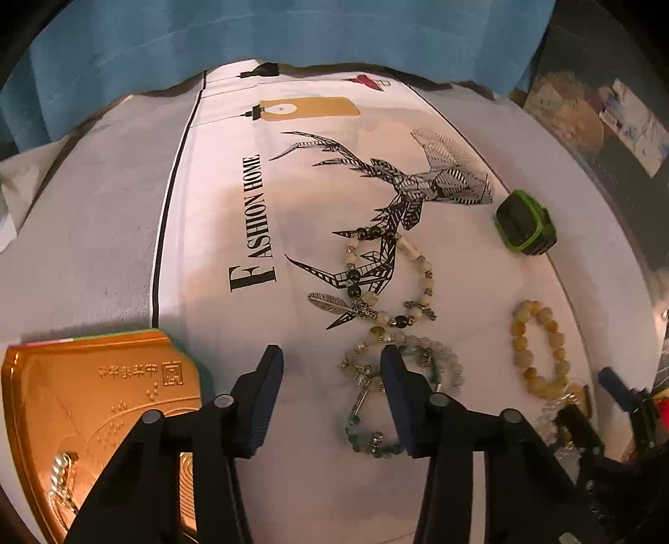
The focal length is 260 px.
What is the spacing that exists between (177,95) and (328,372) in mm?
438

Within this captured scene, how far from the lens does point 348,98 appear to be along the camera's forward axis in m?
0.264

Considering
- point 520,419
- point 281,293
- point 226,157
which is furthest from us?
point 226,157

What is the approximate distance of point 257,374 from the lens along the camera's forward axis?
9.2 centimetres

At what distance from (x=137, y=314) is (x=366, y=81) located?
41.1cm

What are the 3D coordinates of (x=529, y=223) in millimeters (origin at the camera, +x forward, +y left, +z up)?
(152, -151, 47)

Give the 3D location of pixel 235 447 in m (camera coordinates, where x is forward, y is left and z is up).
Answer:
(0.062, 0.029, -0.049)

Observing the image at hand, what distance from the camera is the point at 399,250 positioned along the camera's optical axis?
0.164 metres

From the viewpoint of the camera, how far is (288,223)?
166 mm

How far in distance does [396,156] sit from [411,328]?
0.159 metres

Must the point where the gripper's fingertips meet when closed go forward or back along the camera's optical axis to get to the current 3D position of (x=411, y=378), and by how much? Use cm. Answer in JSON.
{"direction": "back", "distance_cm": 4.2}

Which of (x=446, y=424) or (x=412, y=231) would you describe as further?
(x=412, y=231)

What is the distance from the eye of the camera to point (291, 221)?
0.167 metres

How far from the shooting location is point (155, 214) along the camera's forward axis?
16.3 cm

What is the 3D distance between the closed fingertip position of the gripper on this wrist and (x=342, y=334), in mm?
11

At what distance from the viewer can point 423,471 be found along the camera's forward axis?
10.5 centimetres

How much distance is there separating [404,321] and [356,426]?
0.063 m

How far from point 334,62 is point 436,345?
38.4 centimetres

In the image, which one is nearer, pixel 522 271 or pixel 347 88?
pixel 522 271

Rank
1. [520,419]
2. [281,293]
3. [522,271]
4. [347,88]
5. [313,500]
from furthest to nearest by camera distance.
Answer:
1. [347,88]
2. [522,271]
3. [281,293]
4. [313,500]
5. [520,419]

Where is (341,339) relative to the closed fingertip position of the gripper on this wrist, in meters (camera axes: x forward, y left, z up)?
(0.005, -0.005, 0.005)

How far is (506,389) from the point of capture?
0.417 ft

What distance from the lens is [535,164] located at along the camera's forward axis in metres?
0.260

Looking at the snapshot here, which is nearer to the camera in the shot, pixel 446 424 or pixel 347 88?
pixel 446 424

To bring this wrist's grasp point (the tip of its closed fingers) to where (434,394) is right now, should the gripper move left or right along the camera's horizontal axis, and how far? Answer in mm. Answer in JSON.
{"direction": "right", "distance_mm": 35}

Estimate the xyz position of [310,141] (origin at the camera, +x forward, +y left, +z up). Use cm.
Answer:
(21.0, 2.0, 13.0)

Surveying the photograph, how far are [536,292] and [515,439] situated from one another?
6.29 inches
